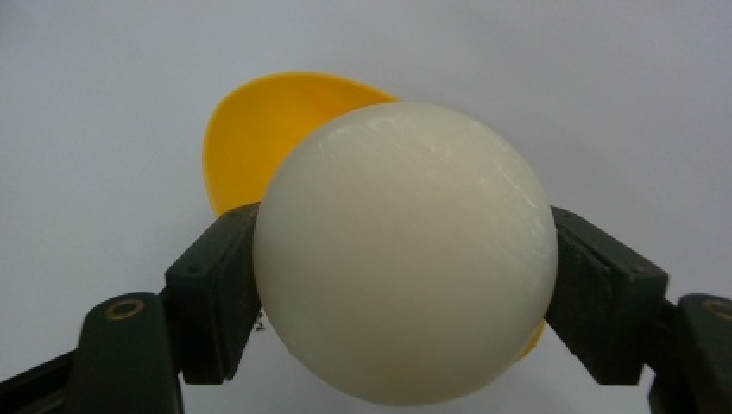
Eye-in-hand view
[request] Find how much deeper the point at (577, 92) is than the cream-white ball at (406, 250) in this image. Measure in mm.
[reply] 93 millimetres
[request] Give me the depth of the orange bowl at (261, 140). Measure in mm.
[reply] 142 millimetres
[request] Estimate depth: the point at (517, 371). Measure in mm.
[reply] 157 millimetres
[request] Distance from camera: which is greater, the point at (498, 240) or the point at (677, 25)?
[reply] the point at (677, 25)
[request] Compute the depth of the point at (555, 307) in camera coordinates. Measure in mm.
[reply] 83 millimetres
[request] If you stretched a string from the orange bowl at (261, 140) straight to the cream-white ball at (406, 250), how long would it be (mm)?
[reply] 88 millimetres
